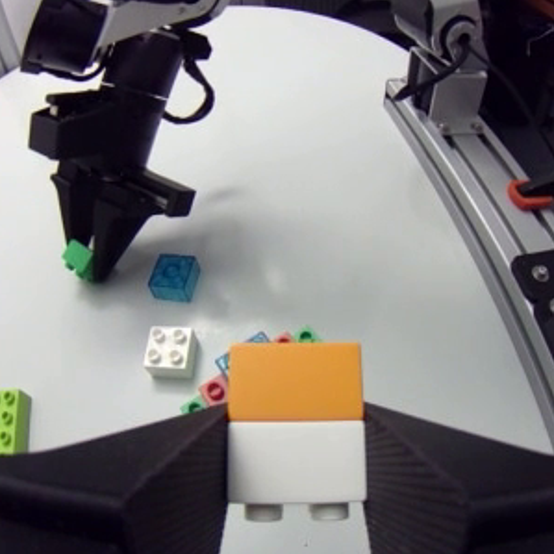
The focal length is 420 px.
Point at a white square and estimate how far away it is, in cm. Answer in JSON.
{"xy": [171, 349], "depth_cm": 27.9}
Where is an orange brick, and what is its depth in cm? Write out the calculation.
Position in the image: (299, 378)
Edge pixels: (230, 381), (360, 381)
Span in pixels = 360 - 230 = 130 px
Physical span ≈ 3.1 cm
Depth = focal length · physical span / span in pixels = 420 · 3.1 / 130 = 10.0 cm
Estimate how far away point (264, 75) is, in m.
0.52
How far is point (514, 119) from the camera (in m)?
1.58
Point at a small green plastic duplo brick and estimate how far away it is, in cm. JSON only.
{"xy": [6, 432], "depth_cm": 24.2}
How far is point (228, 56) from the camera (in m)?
0.56
